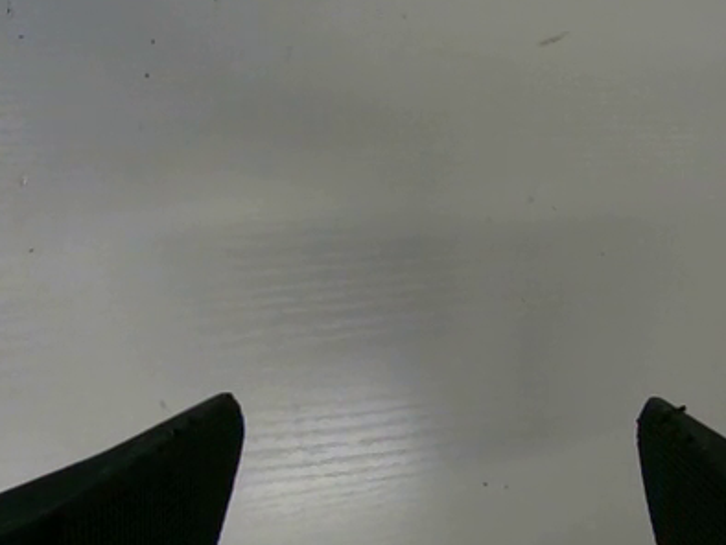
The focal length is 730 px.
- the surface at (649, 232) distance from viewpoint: 29.2 centimeters
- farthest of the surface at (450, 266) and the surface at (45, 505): the surface at (450, 266)
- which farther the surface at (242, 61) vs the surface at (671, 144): the surface at (671, 144)
